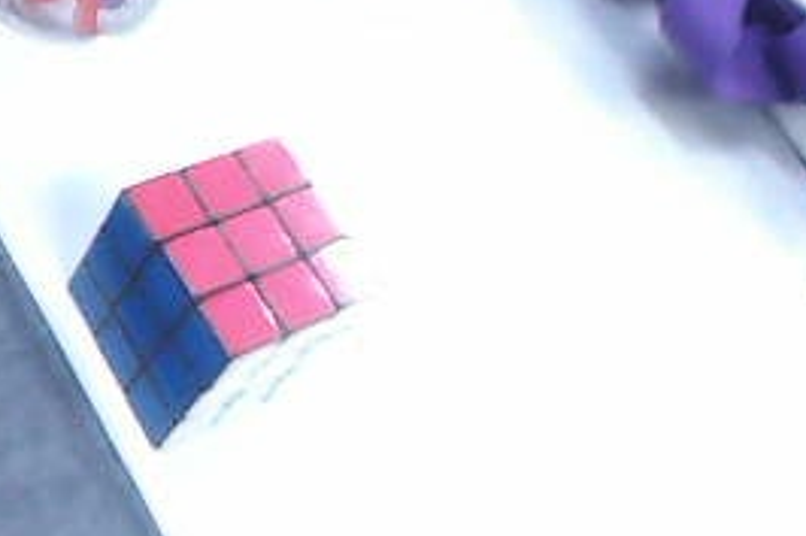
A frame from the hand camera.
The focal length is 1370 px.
Q: How wide is the cube @ (210, 264), for grasping purposes? I need it in centimeters. Return JSON.
A: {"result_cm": 7.5}
